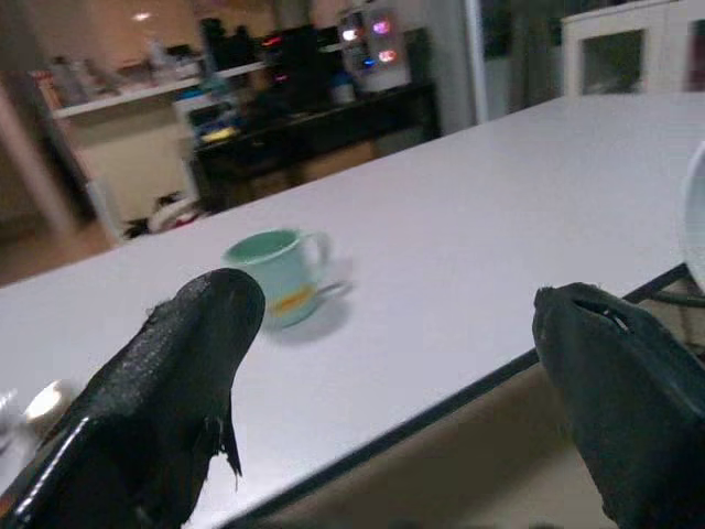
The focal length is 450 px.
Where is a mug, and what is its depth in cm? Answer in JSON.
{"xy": [277, 276], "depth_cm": 39.2}
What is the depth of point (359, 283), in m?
0.464
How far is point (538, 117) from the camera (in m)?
0.997
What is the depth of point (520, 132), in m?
0.896
